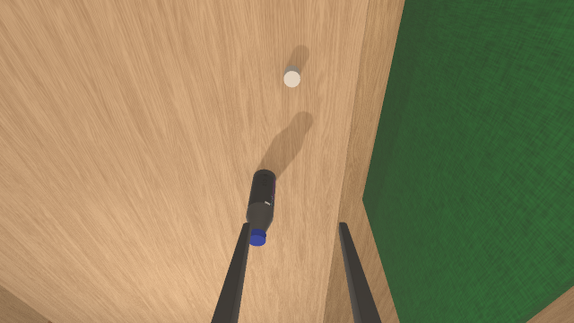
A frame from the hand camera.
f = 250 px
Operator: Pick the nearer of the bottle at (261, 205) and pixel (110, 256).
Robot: bottle at (261, 205)
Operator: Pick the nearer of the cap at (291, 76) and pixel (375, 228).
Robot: cap at (291, 76)
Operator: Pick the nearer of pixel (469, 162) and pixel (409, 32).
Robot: pixel (469, 162)
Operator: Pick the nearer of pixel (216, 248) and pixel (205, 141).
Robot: pixel (205, 141)
